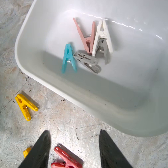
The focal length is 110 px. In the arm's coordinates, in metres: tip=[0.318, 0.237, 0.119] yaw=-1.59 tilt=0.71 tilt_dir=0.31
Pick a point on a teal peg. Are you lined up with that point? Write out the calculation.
Teal peg: pixel (68, 59)
Spot straight below the gripper: (89, 116)
Offset right in the picture ≈ -0.038 m
Offset up in the picture ≈ 0.101 m
Picture right, in the arm's axes = (cos(yaw), sin(yaw)) = (cos(-1.59), sin(-1.59)) = (-0.019, -1.000)
Picture up, in the arm's axes = (-sin(yaw), cos(yaw)) = (1.000, -0.019)
Move = offset right × picture right + offset up × picture up = -0.038 × (-0.019, -1.000) + 0.101 × (1.000, -0.019) = (0.102, 0.036) m
Target = tip + move = (0.318, 0.237) + (0.102, 0.036) = (0.420, 0.273) m
Length of the move = √(0.102² + 0.036²) = 0.108 m
Lined up (within 0.02 m)? 0.108 ≥ 0.02, so no
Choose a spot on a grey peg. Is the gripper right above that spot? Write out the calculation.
Grey peg: pixel (87, 61)
Spot straight below the gripper: (89, 116)
Offset right in the picture ≈ 0.000 m
Offset up in the picture ≈ 0.091 m
Picture right, in the arm's axes = (cos(yaw), sin(yaw)) = (cos(-1.59), sin(-1.59)) = (-0.019, -1.000)
Picture up, in the arm's axes = (-sin(yaw), cos(yaw)) = (1.000, -0.019)
Move = offset right × picture right + offset up × picture up = 0.000 × (-0.019, -1.000) + 0.091 × (1.000, -0.019) = (0.091, -0.002) m
Target = tip + move = (0.318, 0.237) + (0.091, -0.002) = (0.409, 0.235) m
Length of the move = √(0.091² + (-0.002)²) = 0.091 m
Lined up (within 0.02 m)? 0.091 ≥ 0.02, so no
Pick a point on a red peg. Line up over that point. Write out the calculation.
Red peg: pixel (66, 162)
Spot straight below the gripper: (89, 116)
Offset right in the picture ≈ -0.040 m
Offset up in the picture ≈ -0.071 m
Picture right, in the arm's axes = (cos(yaw), sin(yaw)) = (cos(-1.59), sin(-1.59)) = (-0.019, -1.000)
Picture up, in the arm's axes = (-sin(yaw), cos(yaw)) = (1.000, -0.019)
Move = offset right × picture right + offset up × picture up = -0.040 × (-0.019, -1.000) + (-0.071) × (1.000, -0.019) = (-0.070, 0.041) m
Target = tip + move = (0.318, 0.237) + (-0.070, 0.041) = (0.248, 0.278) m
Length of the move = √((-0.070)² + 0.041²) = 0.081 m
Lined up before moving (within 0.02 m)? 0.081 ≥ 0.02, so no
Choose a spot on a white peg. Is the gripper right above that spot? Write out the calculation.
White peg: pixel (102, 36)
Spot straight below the gripper: (89, 116)
Offset right in the picture ≈ 0.029 m
Offset up in the picture ≈ 0.133 m
Picture right, in the arm's axes = (cos(yaw), sin(yaw)) = (cos(-1.59), sin(-1.59)) = (-0.019, -1.000)
Picture up, in the arm's axes = (-sin(yaw), cos(yaw)) = (1.000, -0.019)
Move = offset right × picture right + offset up × picture up = 0.029 × (-0.019, -1.000) + 0.133 × (1.000, -0.019) = (0.132, -0.032) m
Target = tip + move = (0.318, 0.237) + (0.132, -0.032) = (0.450, 0.205) m
Length of the move = √(0.132² + (-0.032)²) = 0.136 m
Lined up (within 0.02 m)? 0.136 ≥ 0.02, so no
